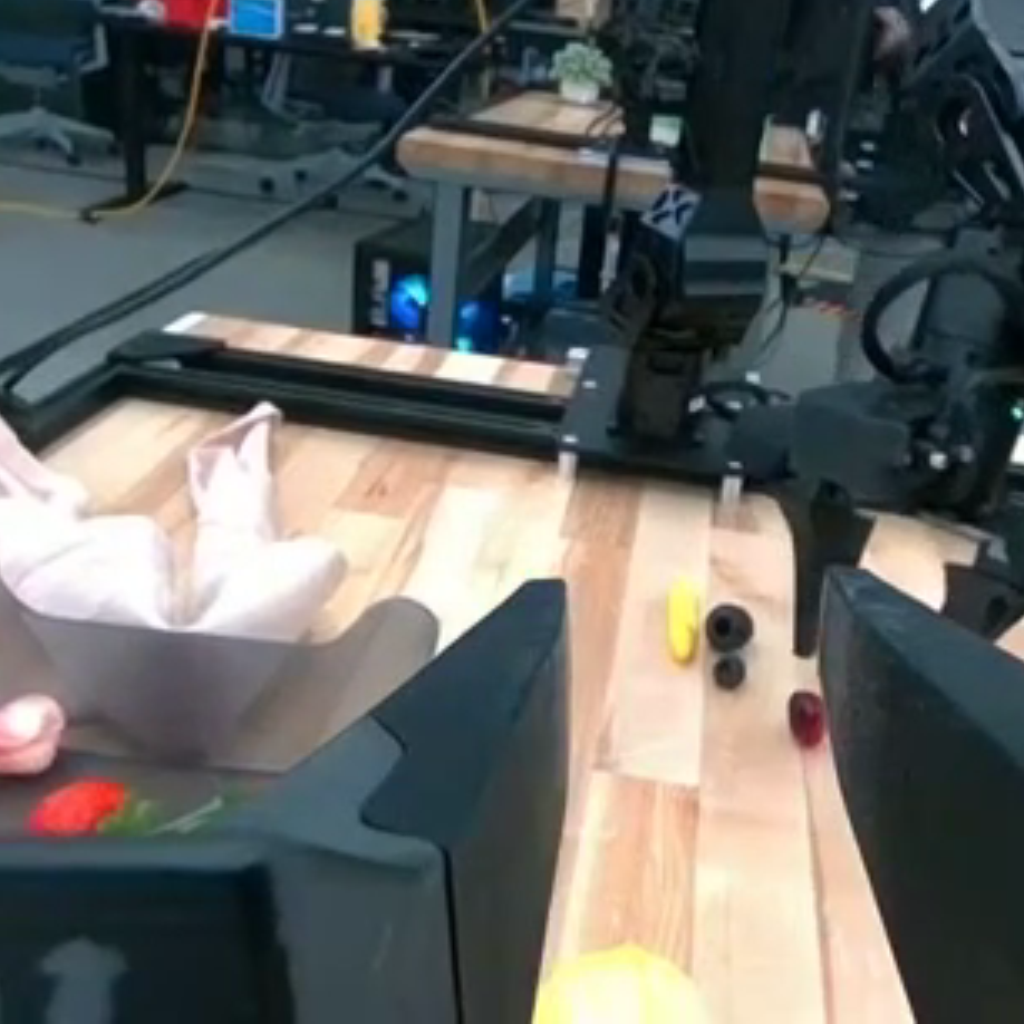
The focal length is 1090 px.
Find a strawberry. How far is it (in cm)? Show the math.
Location: (78, 804)
Edge pixels: (35, 808), (122, 808)
Apparent size = 122 - 35 = 87 px
True size: about 2.6 cm
Depth = focal length * true size / apparent size = 1090 * 2.6 / 87 = 32.6 cm
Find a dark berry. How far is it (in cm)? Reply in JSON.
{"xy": [731, 620], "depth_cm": 53.0}
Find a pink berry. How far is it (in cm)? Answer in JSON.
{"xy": [798, 721], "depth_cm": 47.5}
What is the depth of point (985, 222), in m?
0.436
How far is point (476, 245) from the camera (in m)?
2.298
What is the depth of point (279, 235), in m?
4.144
